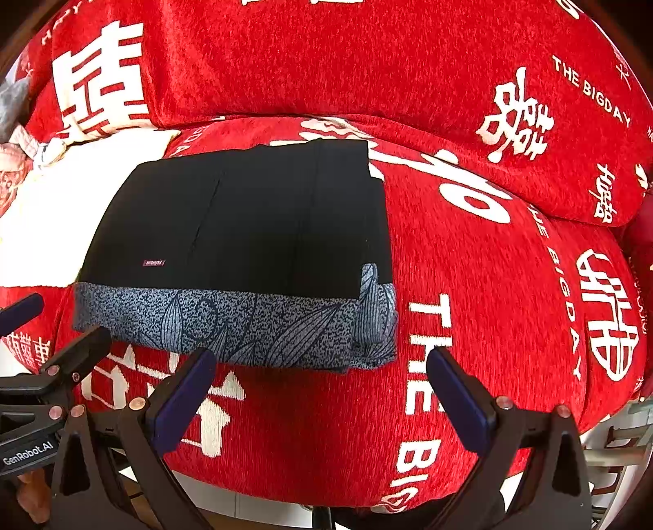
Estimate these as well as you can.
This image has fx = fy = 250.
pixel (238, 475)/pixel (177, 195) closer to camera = pixel (238, 475)
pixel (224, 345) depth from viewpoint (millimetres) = 135
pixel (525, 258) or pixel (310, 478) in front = pixel (310, 478)
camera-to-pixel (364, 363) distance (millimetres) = 169
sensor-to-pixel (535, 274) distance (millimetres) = 239
